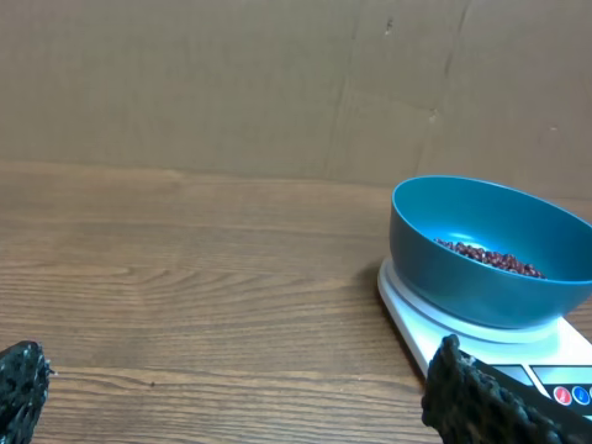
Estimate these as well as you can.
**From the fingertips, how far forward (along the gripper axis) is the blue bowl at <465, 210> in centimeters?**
Roughly 30.0 cm

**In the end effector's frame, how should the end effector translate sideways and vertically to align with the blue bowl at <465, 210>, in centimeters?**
22.5 cm to the right / 9.4 cm down

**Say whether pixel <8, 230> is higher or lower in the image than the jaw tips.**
Higher

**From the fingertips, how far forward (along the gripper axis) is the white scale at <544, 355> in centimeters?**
Roughly 16.3 cm

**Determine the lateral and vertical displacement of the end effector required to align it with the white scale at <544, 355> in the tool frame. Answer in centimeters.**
23.6 cm to the right / 15.7 cm down

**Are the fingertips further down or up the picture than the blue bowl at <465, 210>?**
Down

